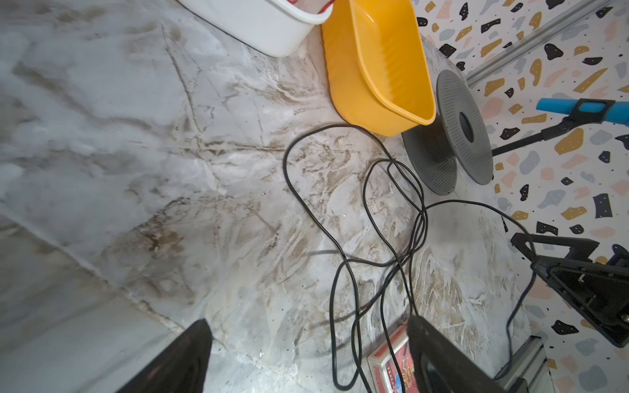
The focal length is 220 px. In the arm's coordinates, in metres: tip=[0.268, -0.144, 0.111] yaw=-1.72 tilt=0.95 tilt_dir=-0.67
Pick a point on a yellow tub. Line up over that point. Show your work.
Yellow tub: pixel (385, 82)
Going straight down, the gripper lands at: (233, 312)
Gap right in the picture ~ 0.218 m
Gap up in the picture ~ 0.324 m
Picture right, in the arm's axes = (cos(yaw), sin(yaw)) = (cos(-1.72), sin(-1.72)) = (-0.149, -0.989)
Picture up, in the arm's axes = (-sin(yaw), cos(yaw)) = (0.989, -0.149)
Move = gap right * picture right + gap up * picture up = 0.218 * (-0.149, -0.989) + 0.324 * (0.989, -0.149) = (0.288, -0.264) m
Goal = tip + move = (0.268, -0.144) + (0.288, -0.264) = (0.556, -0.408) m
Length of the move = sqrt(0.288**2 + (-0.264)**2) = 0.391 m
Already lined up (within 0.02 m)? 0.391 >= 0.02, so no
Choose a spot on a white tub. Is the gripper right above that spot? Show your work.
White tub: pixel (269, 25)
Going straight down, the gripper lands at: (233, 312)
Gap right in the picture ~ -0.006 m (as if seen from straight overhead; perspective puts the point's pixel right of the landing spot)
Gap up in the picture ~ 0.232 m
Picture right, in the arm's axes = (cos(yaw), sin(yaw)) = (cos(-1.72), sin(-1.72)) = (-0.149, -0.989)
Picture up, in the arm's axes = (-sin(yaw), cos(yaw)) = (0.989, -0.149)
Move = gap right * picture right + gap up * picture up = -0.006 * (-0.149, -0.989) + 0.232 * (0.989, -0.149) = (0.230, -0.029) m
Goal = tip + move = (0.268, -0.144) + (0.230, -0.029) = (0.498, -0.173) m
Length of the move = sqrt(0.230**2 + (-0.029)**2) = 0.232 m
Lined up (within 0.02 m)? 0.232 >= 0.02, so no
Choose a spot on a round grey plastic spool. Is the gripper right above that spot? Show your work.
Round grey plastic spool: pixel (455, 137)
Going straight down, the gripper lands at: (233, 312)
Gap right in the picture ~ 0.291 m
Gap up in the picture ~ 0.219 m
Picture right, in the arm's axes = (cos(yaw), sin(yaw)) = (cos(-1.72), sin(-1.72)) = (-0.149, -0.989)
Picture up, in the arm's axes = (-sin(yaw), cos(yaw)) = (0.989, -0.149)
Move = gap right * picture right + gap up * picture up = 0.291 * (-0.149, -0.989) + 0.219 * (0.989, -0.149) = (0.173, -0.320) m
Goal = tip + move = (0.268, -0.144) + (0.173, -0.320) = (0.441, -0.464) m
Length of the move = sqrt(0.173**2 + (-0.320)**2) = 0.364 m
Lined up (within 0.02 m)? 0.364 >= 0.02, so no
